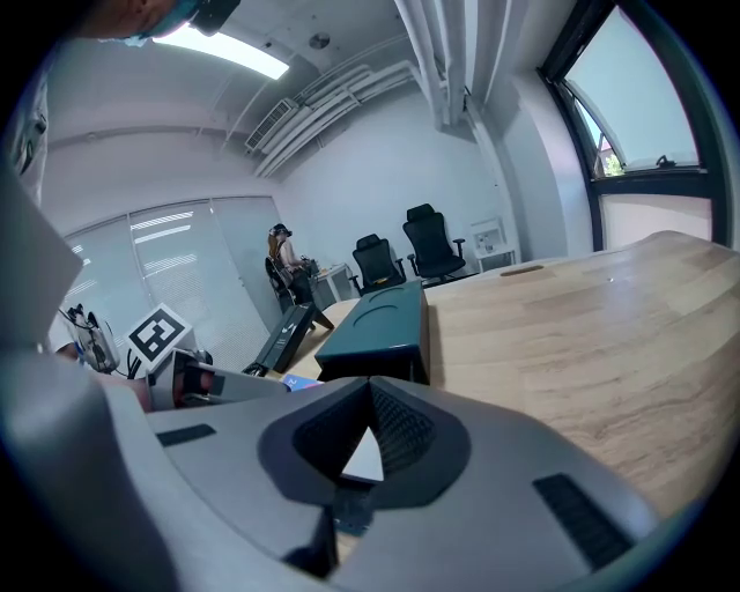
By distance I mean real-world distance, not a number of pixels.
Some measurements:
### Between point [382, 205] and point [445, 280], what's the distance? Reply in plain English.
Best guess: 1.32 m.

### Checking: how far is point [445, 280] from my camera right now? Reply in plain English.
Point [445, 280] sits about 1.98 m away.

### What is the distance between the camera and point [271, 372]? Reply in plain English.
0.37 m or so.

### What's the depth to point [246, 303]? Reply in plain English.
Looks like 2.14 m.

### Please report the distance between the lens and point [340, 143]. Reply in plain English.
2.13 m or so.

### What's the camera depth reading for point [382, 205]? Reply in plain English.
That's 2.25 m.

### Could you work out the distance between point [298, 219] and point [235, 167]? Reply in plain English.
roughly 1.44 m

